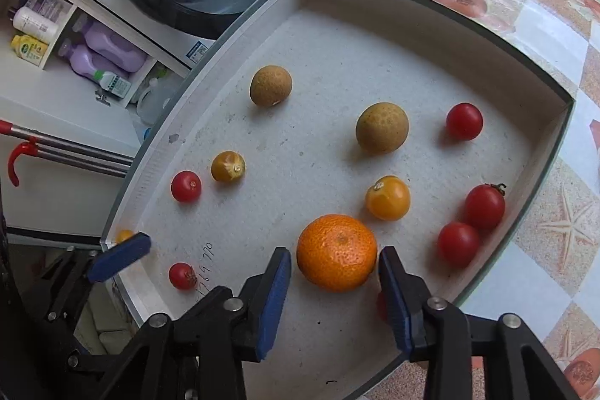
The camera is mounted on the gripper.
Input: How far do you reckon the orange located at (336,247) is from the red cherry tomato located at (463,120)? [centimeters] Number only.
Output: 8.9
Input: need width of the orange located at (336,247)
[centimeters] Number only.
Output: 3.6
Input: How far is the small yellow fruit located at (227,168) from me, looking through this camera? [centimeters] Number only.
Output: 14.6
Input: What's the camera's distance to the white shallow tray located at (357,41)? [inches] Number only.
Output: 6.2
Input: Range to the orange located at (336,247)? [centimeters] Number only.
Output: 10.7
